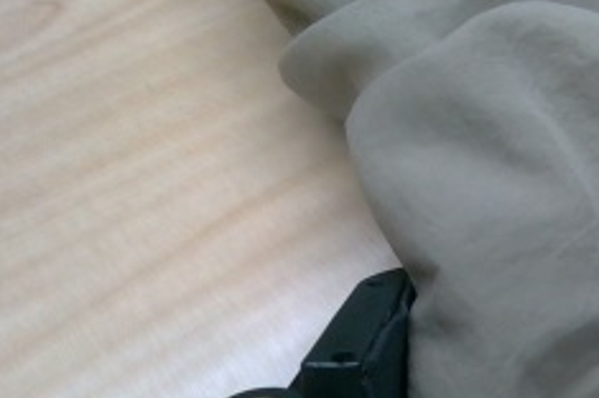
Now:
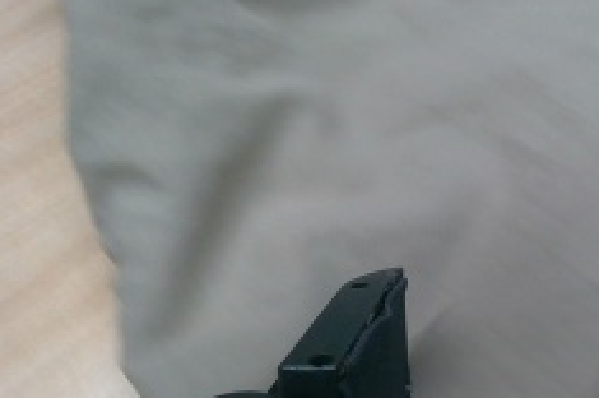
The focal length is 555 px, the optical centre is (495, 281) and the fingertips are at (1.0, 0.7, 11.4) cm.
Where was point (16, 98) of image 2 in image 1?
[168, 67]
